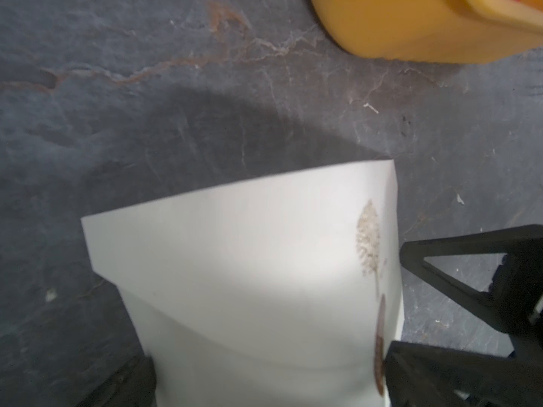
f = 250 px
<question>Where is the orange storage box at pixel x=416, y=27 relative to my fingertips, in my own frame?
Options: left 6.4 cm, up 10.9 cm and forward 7.2 cm | right 6.4 cm, up 10.9 cm and forward 7.2 cm | right 6.4 cm, down 10.9 cm and forward 7.2 cm | left 6.4 cm, down 10.9 cm and forward 7.2 cm</question>
<answer>right 6.4 cm, up 10.9 cm and forward 7.2 cm</answer>
